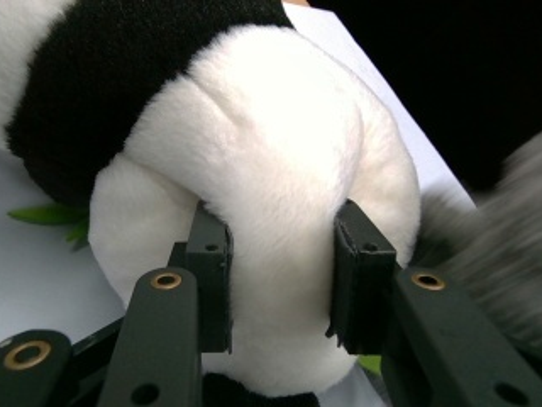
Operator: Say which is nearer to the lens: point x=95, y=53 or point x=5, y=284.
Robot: point x=95, y=53
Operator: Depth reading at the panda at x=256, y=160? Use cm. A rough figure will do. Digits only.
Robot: 8
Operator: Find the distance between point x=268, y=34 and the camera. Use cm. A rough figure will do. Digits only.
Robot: 9
